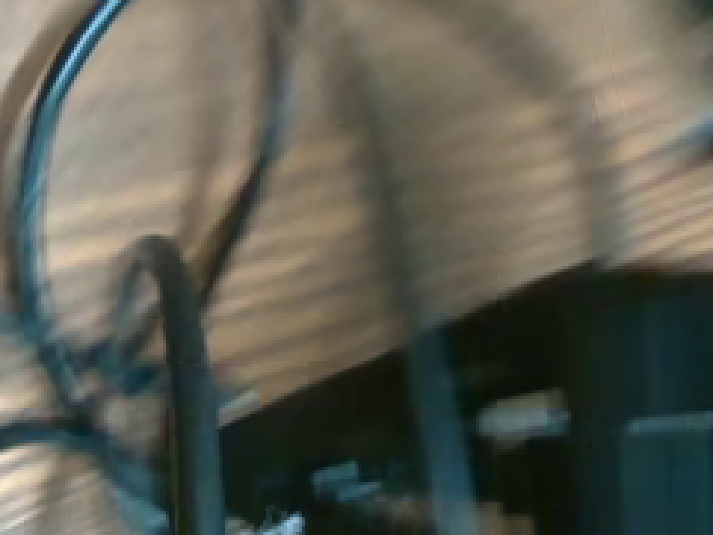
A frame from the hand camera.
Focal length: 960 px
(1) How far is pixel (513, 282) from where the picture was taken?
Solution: Around 0.288 m
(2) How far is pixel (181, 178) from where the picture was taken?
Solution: Around 0.212 m
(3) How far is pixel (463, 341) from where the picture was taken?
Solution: Around 0.150 m
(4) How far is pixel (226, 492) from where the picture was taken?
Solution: Around 0.175 m
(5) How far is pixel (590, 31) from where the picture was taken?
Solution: Around 0.322 m
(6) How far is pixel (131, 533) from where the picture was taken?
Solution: Around 0.198 m
